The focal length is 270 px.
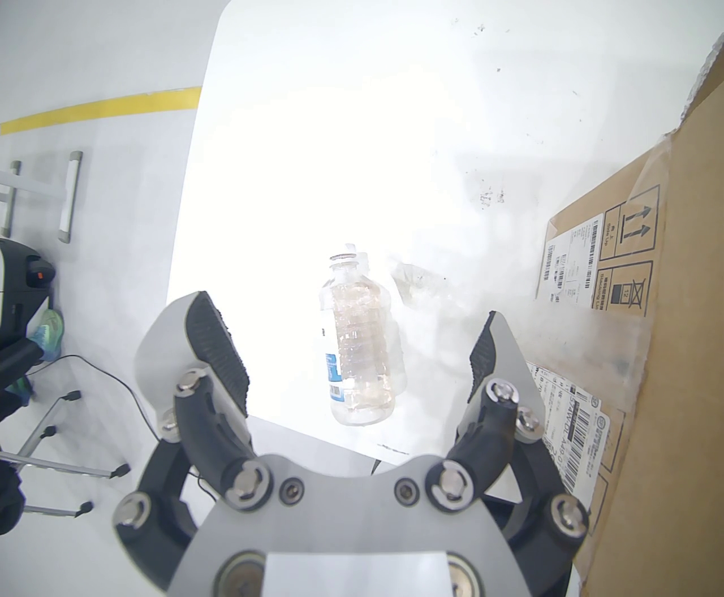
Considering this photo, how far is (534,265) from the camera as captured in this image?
0.269m

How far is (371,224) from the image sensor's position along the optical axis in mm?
313

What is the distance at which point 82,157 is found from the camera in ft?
4.182

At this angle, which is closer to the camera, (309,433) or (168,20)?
(309,433)

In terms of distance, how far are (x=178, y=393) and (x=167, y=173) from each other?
4.650 feet

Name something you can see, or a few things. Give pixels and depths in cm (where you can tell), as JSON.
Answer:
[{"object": "clear plastic bottle", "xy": [359, 351]}, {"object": "white table", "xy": [339, 141], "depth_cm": 32.2}]

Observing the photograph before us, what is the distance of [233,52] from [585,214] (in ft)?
1.568

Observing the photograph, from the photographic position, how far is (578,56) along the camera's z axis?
25.0 cm

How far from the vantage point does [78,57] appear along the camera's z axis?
1311 millimetres

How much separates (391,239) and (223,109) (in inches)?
12.09

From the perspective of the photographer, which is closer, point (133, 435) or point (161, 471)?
point (161, 471)

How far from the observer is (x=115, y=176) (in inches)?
47.70

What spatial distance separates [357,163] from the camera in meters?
0.316

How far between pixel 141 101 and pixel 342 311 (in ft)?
5.364

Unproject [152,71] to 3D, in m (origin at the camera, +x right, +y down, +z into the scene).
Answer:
(-0.940, -1.079, 1.162)

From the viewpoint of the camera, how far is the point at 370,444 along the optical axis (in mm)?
316

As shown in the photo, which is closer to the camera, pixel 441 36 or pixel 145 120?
pixel 441 36

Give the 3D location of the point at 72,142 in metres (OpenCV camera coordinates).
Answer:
(-1.495, -0.849, 1.300)
